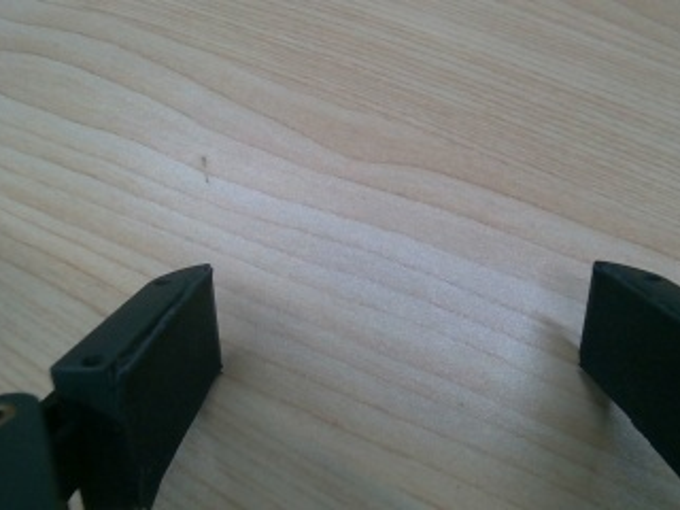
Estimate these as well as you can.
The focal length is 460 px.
Of pixel (545,368) and pixel (638,413), nearest the camera position is pixel (638,413).
Of the two, pixel (213,451) and pixel (209,328), the farther is pixel (213,451).
The difference in camera distance, pixel (432,355) minus pixel (202,309), is 4 centimetres.
A string stretched from pixel (202,309) to pixel (213,451) would measure 5 centimetres.
Pixel (260,311) appears at a camera distance of 13 centimetres.
The 3D distance between pixel (260,311) and pixel (432,355) comes to 5 centimetres.
